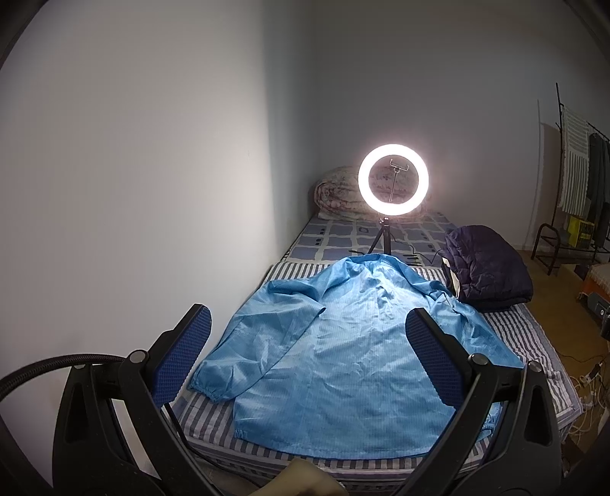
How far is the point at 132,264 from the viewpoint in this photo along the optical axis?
32.5 centimetres

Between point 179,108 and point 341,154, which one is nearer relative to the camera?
point 179,108

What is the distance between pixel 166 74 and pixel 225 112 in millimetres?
248

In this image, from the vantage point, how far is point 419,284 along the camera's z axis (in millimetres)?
759

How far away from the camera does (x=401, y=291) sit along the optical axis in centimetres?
74.0

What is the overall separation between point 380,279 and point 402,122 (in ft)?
4.59

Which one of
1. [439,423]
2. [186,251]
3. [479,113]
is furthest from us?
[479,113]

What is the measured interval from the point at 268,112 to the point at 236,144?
0.31m

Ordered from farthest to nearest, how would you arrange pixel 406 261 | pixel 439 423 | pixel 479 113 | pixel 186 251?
pixel 479 113 → pixel 406 261 → pixel 186 251 → pixel 439 423

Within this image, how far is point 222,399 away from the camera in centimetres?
40.3

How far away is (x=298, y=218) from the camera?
1.37 meters

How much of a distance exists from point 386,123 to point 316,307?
1581mm

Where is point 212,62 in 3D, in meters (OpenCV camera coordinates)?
(-0.236, -0.470, 0.448)

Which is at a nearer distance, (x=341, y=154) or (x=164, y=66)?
(x=164, y=66)

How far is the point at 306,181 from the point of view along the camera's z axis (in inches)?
59.60

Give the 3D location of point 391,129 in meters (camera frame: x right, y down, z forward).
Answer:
(0.685, -0.890, 1.611)

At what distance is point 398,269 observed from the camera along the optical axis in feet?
2.80

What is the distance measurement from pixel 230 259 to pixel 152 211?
1.038 ft

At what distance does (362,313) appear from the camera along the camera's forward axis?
0.65 m

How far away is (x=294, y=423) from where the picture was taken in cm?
35.1

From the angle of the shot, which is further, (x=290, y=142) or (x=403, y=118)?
(x=403, y=118)

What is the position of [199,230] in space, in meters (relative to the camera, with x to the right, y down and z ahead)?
(-0.245, -0.032, 0.516)

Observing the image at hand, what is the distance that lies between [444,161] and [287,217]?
1.33 meters
